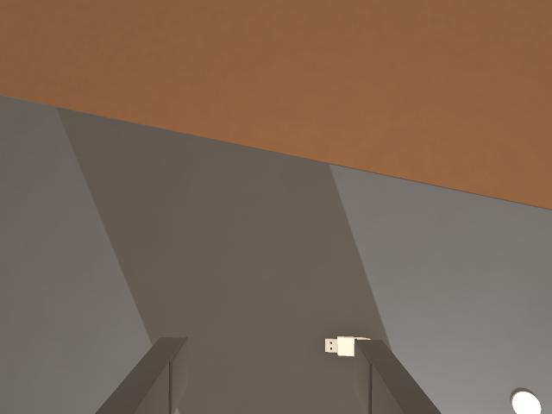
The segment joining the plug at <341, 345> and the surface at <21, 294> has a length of 0.403 m.
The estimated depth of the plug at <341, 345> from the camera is 0.307 m.
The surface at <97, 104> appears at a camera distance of 1.558 m.
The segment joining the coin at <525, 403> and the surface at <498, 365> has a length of 0.033 m.
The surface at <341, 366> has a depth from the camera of 0.310 m.
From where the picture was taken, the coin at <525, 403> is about 0.273 m away.
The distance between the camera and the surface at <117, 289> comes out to 0.380 m.
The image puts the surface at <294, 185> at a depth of 0.370 m.
